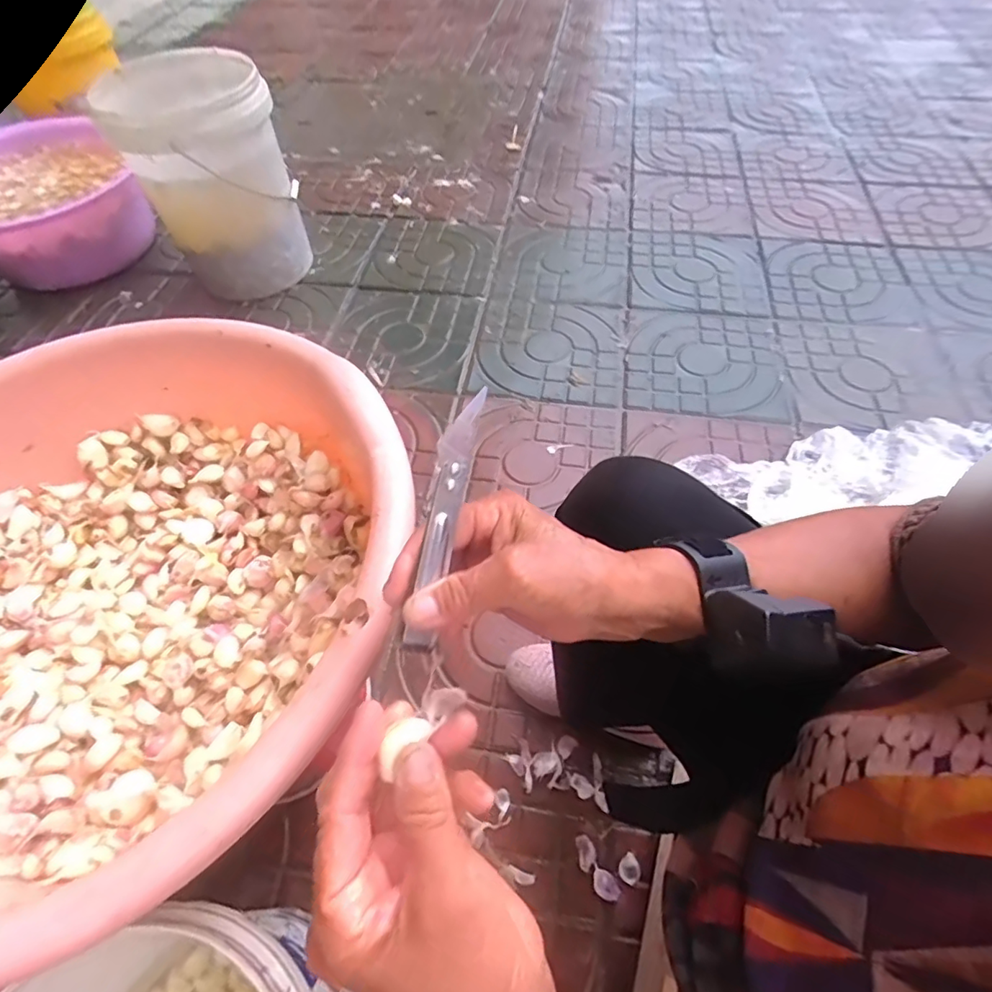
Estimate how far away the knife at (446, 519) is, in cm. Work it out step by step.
Edges: (468, 403), (416, 648)
True size across the line of sight ≈ 12.5 cm
Size in the image = sqrt((468 - 416)^2 + (648 - 403)^2) = 250 px
Focal length ≈ 530 px
Depth = focal length * true size / size in the image = 530 * 12.5 / 250 = 26.5 cm
